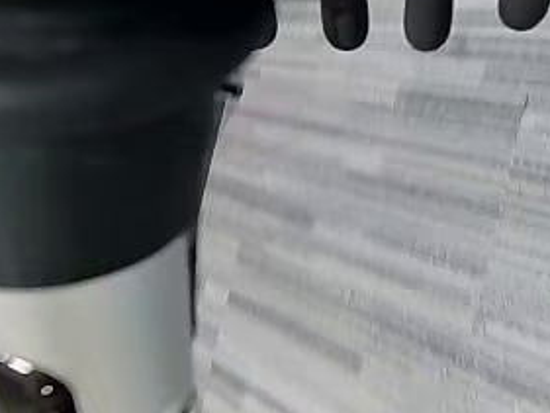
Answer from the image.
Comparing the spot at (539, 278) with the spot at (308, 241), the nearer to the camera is the spot at (539, 278).
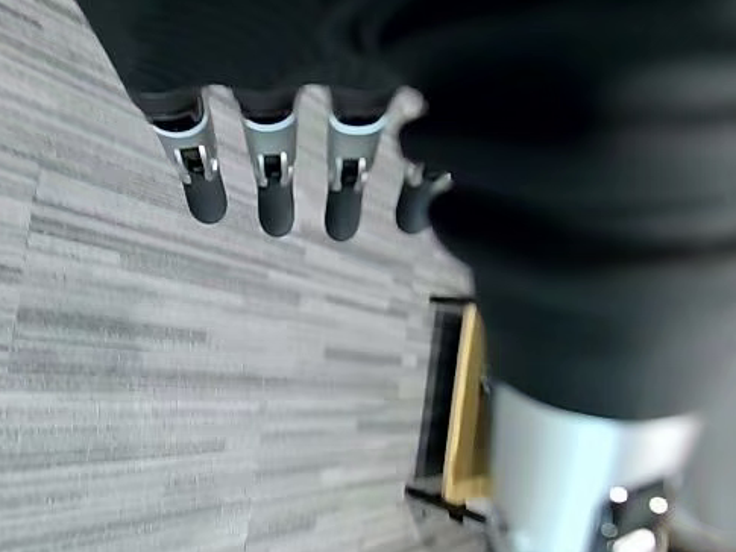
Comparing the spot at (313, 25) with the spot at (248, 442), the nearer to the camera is the spot at (313, 25).
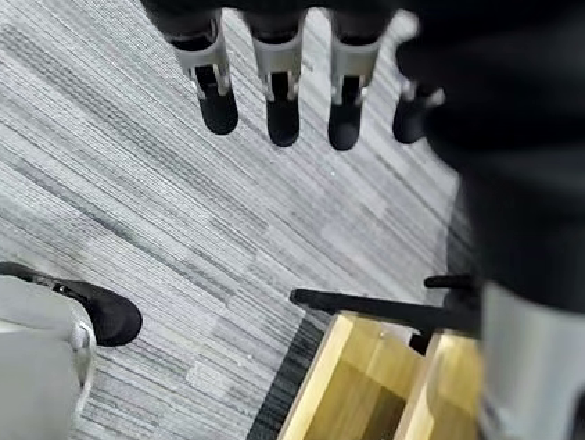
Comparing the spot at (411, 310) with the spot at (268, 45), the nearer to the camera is the spot at (268, 45).
